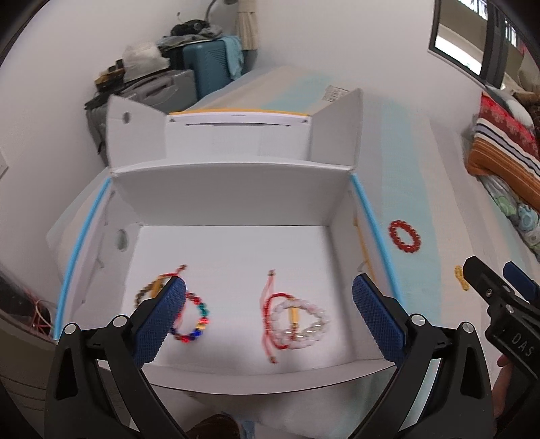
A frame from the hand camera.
<question>Is the spot at pixel [127, 202] more remote from the camera than the spot at pixel [252, 128]? Yes or no?</question>
<answer>no</answer>
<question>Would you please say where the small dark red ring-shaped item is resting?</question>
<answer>It is on the white table, to the right of the open box.</answer>
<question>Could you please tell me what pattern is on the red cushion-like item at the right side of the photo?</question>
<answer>Stripes</answer>
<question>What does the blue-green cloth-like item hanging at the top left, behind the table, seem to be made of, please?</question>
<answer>Fabric</answer>
<question>What's the camera's distance to the spot at pixel [263, 96]?</question>
<answer>29.4 in</answer>
<question>How far is the open white box seen at [233, 199] from where the picture was taken?</question>
<answer>11.4 in</answer>
<question>how about the spot at pixel [175, 304], is it farther than 8.4 in from the camera
Yes or no?</question>
<answer>no</answer>
